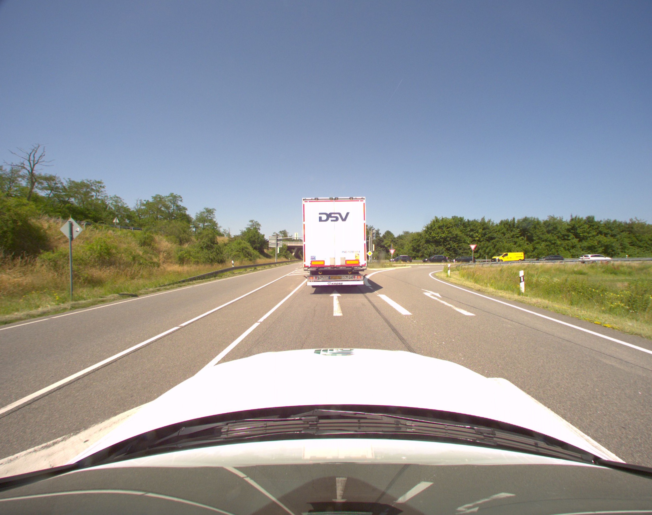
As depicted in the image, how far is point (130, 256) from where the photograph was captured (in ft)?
59.3

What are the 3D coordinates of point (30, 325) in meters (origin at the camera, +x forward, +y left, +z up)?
(5.94, 7.30, -1.67)

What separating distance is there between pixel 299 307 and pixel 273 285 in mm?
6716

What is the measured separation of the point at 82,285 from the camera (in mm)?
12920

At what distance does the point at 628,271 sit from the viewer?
3401 centimetres

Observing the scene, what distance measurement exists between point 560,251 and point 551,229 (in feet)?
19.4

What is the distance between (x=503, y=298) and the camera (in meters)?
8.92

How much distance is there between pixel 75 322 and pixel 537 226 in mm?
72219

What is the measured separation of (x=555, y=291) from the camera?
11.4 meters

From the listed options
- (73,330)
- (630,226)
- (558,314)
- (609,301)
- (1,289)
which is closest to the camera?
(73,330)

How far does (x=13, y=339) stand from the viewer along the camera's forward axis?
191 inches

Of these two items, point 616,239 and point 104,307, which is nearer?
point 104,307

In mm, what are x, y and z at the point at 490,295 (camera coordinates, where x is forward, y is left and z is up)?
(9560, -6264, -1539)

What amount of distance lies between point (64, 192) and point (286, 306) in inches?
1474

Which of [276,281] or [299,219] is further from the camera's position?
[276,281]

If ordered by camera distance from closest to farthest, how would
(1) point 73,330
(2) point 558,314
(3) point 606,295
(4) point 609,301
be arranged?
(1) point 73,330 < (2) point 558,314 < (4) point 609,301 < (3) point 606,295

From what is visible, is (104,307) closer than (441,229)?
Yes

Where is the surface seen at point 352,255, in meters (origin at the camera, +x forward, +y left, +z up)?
(10.38, -0.94, 0.02)

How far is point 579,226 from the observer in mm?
52965

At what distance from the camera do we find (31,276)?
11.7 metres

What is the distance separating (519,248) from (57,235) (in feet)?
224

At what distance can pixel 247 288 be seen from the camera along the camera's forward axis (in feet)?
41.3

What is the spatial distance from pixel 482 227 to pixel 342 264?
56.2 m
